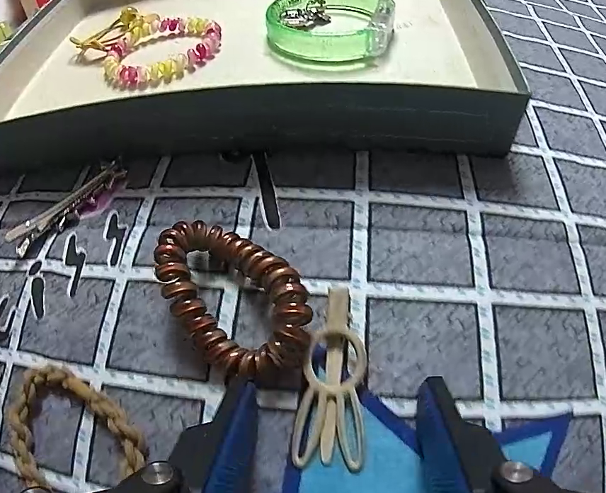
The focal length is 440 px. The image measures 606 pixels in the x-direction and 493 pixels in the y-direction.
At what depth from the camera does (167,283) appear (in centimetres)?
13.1

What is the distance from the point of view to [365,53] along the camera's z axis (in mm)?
213

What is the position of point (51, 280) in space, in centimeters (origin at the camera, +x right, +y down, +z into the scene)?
(-10.2, 1.2, 15.4)

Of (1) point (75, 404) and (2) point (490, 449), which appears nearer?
(2) point (490, 449)

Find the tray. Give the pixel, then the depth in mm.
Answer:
(233, 131), 174 mm

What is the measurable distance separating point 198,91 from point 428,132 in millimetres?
92

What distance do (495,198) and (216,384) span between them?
0.126 metres

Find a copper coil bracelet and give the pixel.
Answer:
(233,304)

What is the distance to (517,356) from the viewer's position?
0.127 m

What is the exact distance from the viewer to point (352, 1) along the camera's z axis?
0.243 metres

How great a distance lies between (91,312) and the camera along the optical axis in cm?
14.6

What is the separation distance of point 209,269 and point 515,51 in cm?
22.4

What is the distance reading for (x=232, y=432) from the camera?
9.0cm

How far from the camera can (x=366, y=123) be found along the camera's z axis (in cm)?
16.7

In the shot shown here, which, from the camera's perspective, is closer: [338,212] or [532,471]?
[532,471]

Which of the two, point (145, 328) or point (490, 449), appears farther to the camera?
point (145, 328)

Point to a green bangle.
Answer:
(329,25)

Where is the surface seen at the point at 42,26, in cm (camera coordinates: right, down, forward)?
(-19.4, -16.6, 25.1)

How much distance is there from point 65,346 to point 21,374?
0.073 ft

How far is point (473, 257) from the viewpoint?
0.148m
